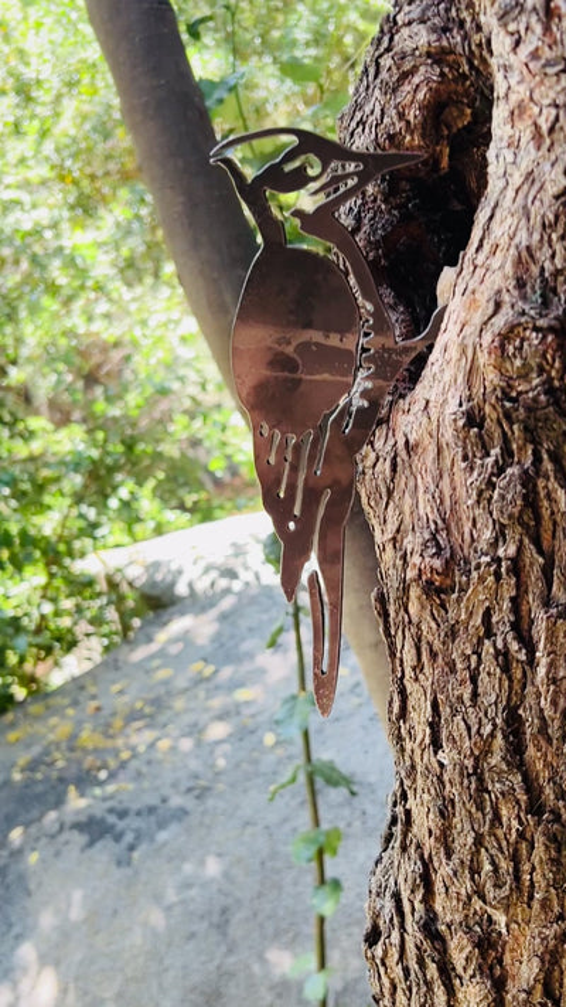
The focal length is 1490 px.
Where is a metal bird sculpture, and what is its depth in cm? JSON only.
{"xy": [313, 363], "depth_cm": 58.7}
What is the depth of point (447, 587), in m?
0.561
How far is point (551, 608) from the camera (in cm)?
53.9
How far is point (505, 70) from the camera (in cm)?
53.1
